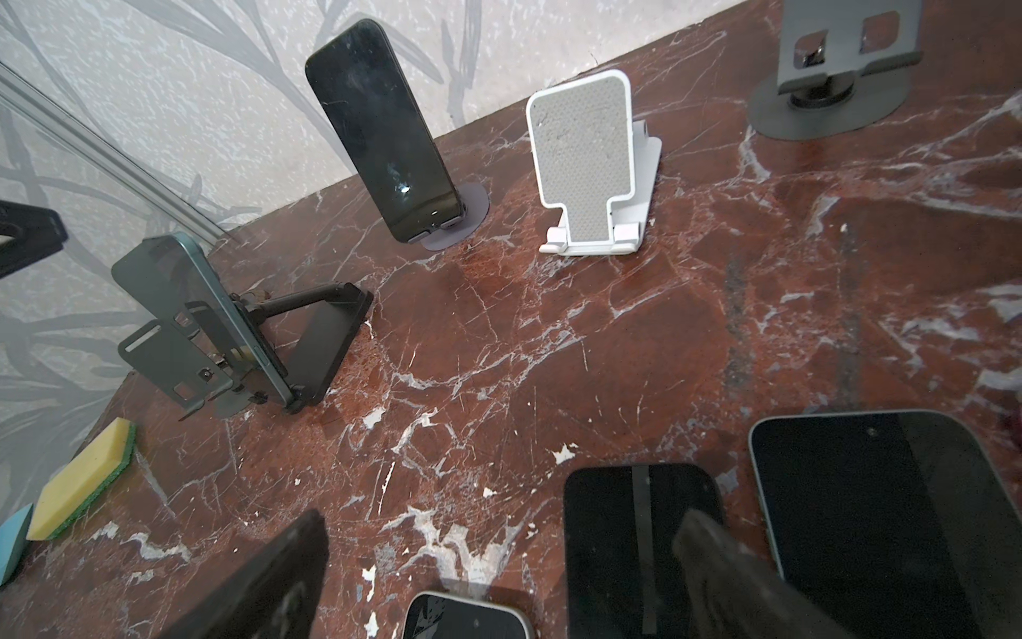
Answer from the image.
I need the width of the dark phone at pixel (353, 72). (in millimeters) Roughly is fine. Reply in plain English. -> Around 70 millimeters, I'd say.
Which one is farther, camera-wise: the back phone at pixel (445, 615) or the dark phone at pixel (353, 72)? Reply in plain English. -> The dark phone, by depth.
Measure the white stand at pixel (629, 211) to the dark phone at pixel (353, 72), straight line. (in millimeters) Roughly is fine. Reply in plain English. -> Roughly 230 millimeters in a straight line.
